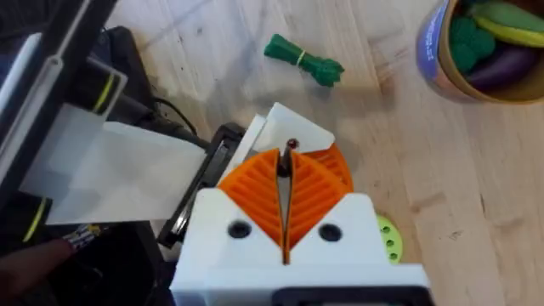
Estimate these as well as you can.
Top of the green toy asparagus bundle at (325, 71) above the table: 25 millimeters
